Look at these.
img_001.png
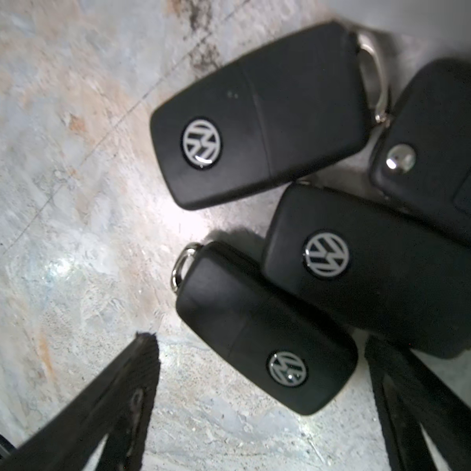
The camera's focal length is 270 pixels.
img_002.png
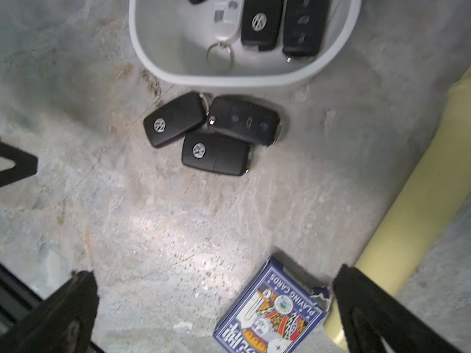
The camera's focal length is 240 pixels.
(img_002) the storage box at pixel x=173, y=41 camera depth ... 251 mm.
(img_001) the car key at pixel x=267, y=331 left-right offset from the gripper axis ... Right: 4 mm.
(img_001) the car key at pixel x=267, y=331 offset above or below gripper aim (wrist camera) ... Up: 23 mm.
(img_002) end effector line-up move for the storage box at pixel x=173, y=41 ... Left: 41 mm, up: 96 mm.
